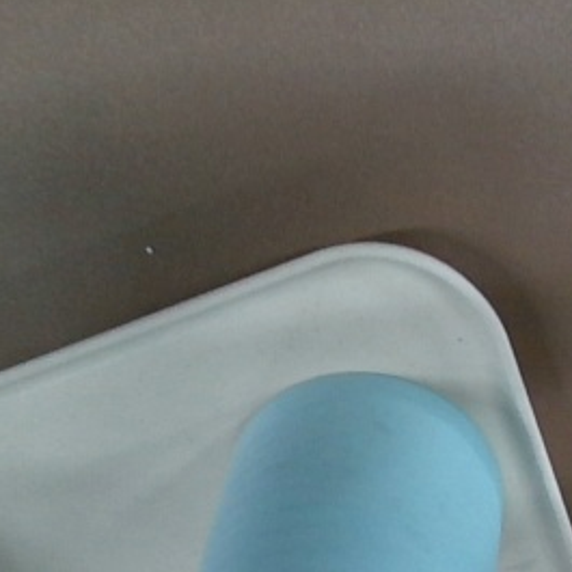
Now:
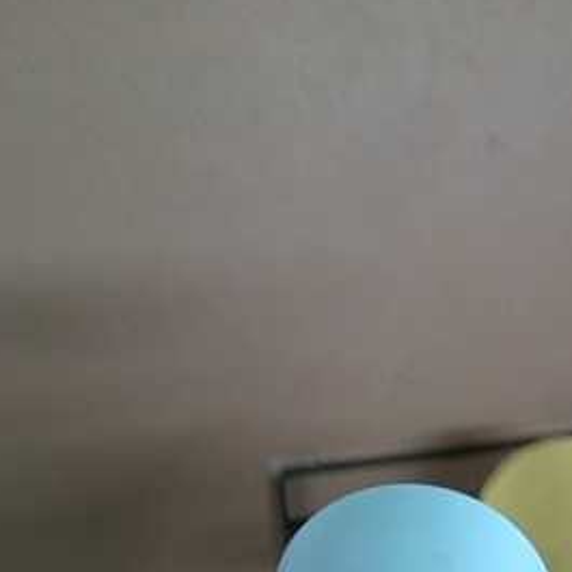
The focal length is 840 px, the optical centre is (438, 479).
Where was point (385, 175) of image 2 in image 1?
out of view
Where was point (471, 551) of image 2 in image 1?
moved
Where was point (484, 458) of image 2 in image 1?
out of view
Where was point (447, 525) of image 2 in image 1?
moved
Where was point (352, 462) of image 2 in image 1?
out of view
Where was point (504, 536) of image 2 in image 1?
moved
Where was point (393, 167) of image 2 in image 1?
out of view
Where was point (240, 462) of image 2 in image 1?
out of view
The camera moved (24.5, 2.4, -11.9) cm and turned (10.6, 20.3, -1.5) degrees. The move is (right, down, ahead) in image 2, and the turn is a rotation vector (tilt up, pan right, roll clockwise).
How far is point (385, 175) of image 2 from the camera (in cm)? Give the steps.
Match in image 1: out of view, so can't triangulate
Estimated depth ≈ 37.4 cm
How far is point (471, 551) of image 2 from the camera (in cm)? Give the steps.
Match in image 1: it moved, so can't triangulate
Estimated depth ≈ 16.8 cm
